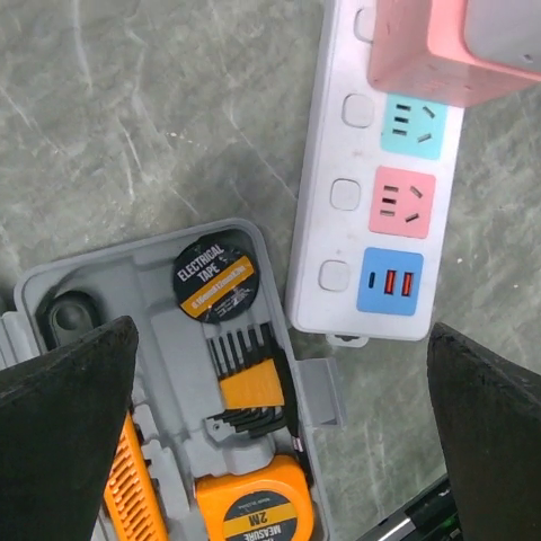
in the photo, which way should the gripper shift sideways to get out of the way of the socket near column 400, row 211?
Left.
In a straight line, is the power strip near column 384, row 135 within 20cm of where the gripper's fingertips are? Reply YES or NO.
YES.
